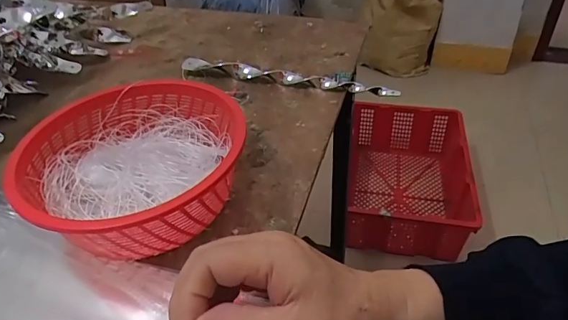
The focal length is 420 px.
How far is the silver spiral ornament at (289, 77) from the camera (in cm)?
54.2
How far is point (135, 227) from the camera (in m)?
0.322
